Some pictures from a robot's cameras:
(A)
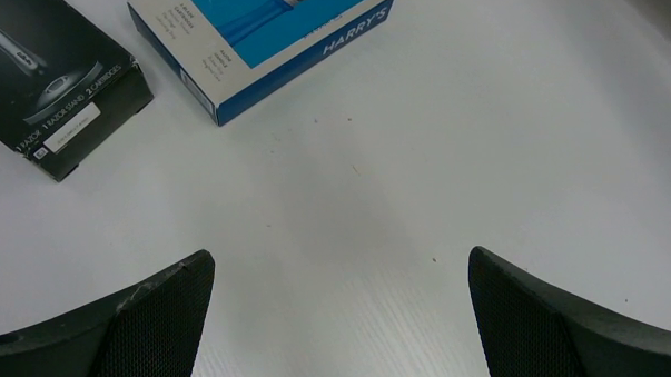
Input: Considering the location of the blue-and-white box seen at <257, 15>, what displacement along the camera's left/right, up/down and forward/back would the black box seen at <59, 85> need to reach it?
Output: Right 11.7 centimeters / up 7.3 centimeters / forward 6.4 centimeters
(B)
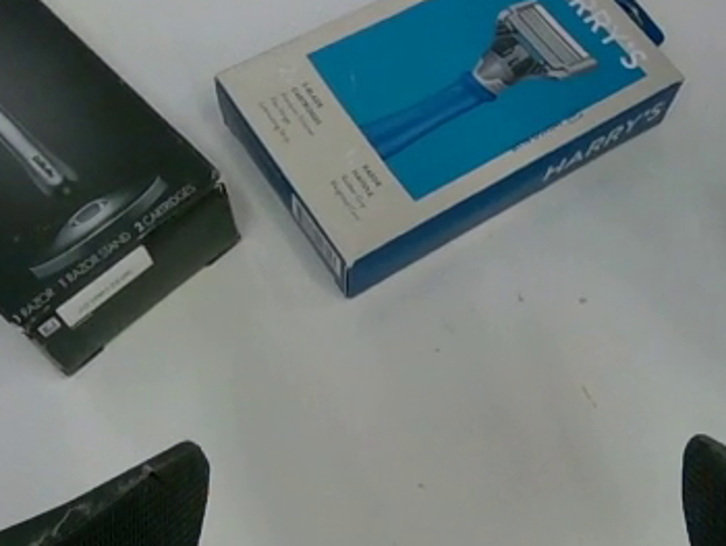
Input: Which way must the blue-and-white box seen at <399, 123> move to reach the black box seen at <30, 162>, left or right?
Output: Left
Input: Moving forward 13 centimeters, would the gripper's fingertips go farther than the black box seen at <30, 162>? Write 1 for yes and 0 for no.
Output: 0
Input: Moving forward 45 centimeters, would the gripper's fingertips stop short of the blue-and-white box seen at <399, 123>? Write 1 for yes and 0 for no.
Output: 0
